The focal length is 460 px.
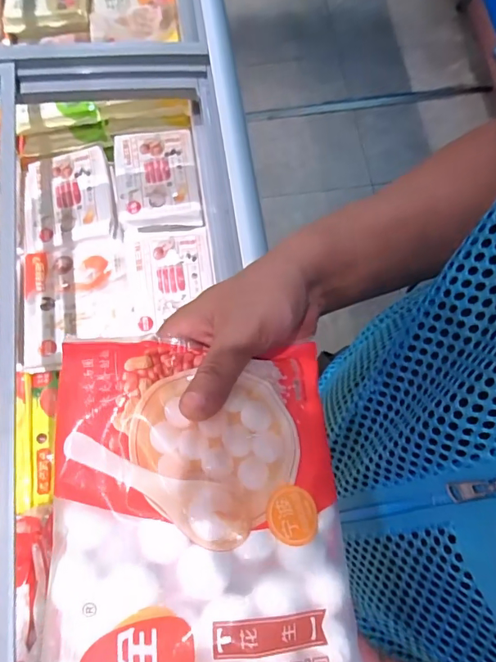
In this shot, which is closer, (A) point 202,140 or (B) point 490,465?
(B) point 490,465

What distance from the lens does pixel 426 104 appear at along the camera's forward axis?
6.094 feet

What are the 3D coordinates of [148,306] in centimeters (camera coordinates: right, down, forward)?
(-20.3, -4.8, 92.2)

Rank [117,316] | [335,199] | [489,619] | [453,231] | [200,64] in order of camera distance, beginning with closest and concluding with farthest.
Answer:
[489,619] < [453,231] < [200,64] < [117,316] < [335,199]

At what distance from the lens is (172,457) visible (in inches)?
9.50

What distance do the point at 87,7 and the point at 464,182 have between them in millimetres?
1098

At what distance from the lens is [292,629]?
0.22 metres

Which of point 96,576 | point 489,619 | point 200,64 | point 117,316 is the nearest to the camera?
point 96,576

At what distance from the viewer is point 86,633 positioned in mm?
203

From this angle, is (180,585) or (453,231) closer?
(180,585)

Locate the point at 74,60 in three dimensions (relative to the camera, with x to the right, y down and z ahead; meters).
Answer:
(-0.280, -0.431, 0.748)

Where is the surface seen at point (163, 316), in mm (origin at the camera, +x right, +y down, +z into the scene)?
(-173, -28, 920)

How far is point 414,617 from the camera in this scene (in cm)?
28.0

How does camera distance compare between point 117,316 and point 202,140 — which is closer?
point 202,140

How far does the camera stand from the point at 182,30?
1.05m

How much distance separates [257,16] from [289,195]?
0.81 metres

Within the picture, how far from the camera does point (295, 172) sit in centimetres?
176.2

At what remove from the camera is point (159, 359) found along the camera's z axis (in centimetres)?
27.0

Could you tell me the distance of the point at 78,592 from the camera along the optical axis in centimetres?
21.1

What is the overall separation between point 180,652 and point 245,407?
126 mm

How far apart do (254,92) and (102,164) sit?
1058 mm

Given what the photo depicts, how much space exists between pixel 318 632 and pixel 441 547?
0.08 metres

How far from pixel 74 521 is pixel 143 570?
0.04 m
